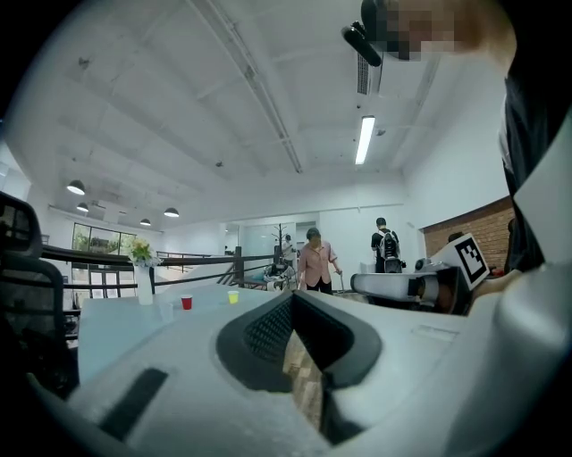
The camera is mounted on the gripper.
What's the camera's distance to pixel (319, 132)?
About 250.5 centimetres from the camera.
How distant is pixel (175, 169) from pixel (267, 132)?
Best guess: 318.2 centimetres.
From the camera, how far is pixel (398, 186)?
Around 301.8 centimetres.
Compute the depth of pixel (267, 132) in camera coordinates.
Around 259.8 centimetres.
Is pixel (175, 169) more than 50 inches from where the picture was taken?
Yes
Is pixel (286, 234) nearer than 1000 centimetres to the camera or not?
Yes
